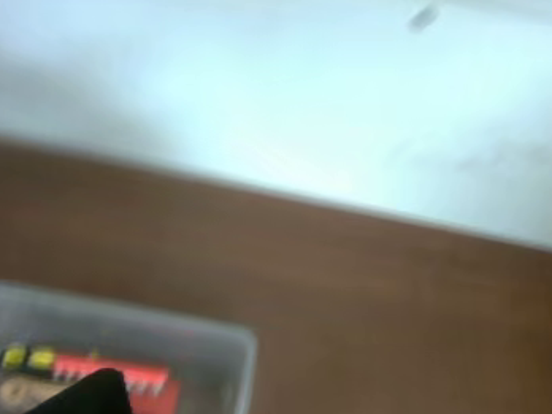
**Question:** Along the viewing direction, how far away is the point at (x=530, y=308)?
1. 326 mm
2. 481 mm
3. 709 mm
4. 221 mm
**Answer:** 3

**Question:** Hey, which is nearer the camera, the point at (x=0, y=240) or the point at (x=221, y=346)?
1. the point at (x=221, y=346)
2. the point at (x=0, y=240)
**Answer:** 1

**Question:** Camera-to-point at (x=305, y=245) range?
1. 483 mm
2. 200 mm
3. 310 mm
4. 752 mm
**Answer:** 4

**Question:** camera to the point at (x=349, y=221) distance pls
1. 784 mm
2. 411 mm
**Answer:** 1

**Question:** What is the Euclidean distance between the point at (x=541, y=67) and the point at (x=349, y=221)?
1. 163 mm
2. 737 mm
3. 1566 mm
4. 347 mm
**Answer:** 4

**Question:** Depth to the point at (x=516, y=394), please.
1. 629 mm
2. 408 mm
**Answer:** 1

